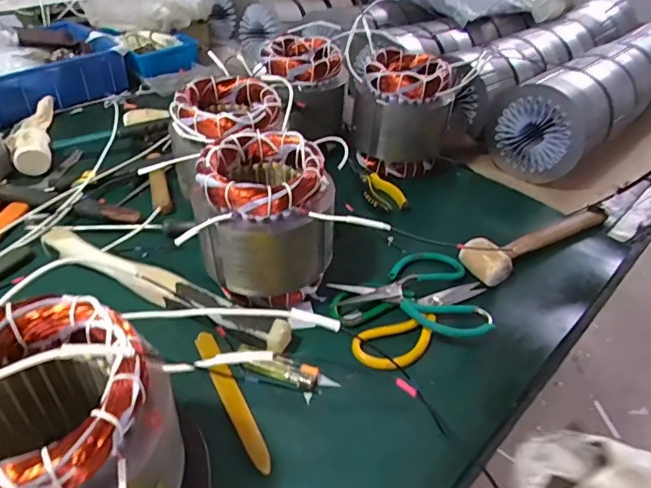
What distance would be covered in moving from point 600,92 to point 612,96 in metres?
0.059

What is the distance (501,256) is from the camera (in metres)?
0.579

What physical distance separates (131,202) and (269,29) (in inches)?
21.75

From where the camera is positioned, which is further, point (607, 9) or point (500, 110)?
point (607, 9)

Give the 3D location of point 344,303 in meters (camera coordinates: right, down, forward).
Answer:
(0.022, 0.069, 0.555)

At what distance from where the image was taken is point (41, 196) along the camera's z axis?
67.2 centimetres

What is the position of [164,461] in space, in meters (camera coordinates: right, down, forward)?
(-0.109, 0.147, 0.325)

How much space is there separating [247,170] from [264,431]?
284 mm

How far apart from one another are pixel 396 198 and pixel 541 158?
259mm

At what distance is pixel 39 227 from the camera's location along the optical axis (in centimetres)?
62.2

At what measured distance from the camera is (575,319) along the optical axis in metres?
0.555

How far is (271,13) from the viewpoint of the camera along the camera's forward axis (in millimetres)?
1055

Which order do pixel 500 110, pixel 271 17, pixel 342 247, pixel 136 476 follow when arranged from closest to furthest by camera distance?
pixel 136 476, pixel 342 247, pixel 500 110, pixel 271 17

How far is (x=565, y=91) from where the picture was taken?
2.422ft

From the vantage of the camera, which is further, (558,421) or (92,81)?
(558,421)

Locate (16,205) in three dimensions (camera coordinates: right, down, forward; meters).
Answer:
(-0.421, -0.053, 0.656)

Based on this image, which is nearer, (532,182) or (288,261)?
(288,261)

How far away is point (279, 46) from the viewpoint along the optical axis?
0.794 metres

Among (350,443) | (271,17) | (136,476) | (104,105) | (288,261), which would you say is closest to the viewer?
(136,476)

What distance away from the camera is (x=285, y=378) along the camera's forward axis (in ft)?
1.571

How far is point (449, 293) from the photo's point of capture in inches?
22.55

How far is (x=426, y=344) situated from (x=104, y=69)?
0.793 metres

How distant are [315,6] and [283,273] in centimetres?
85.1
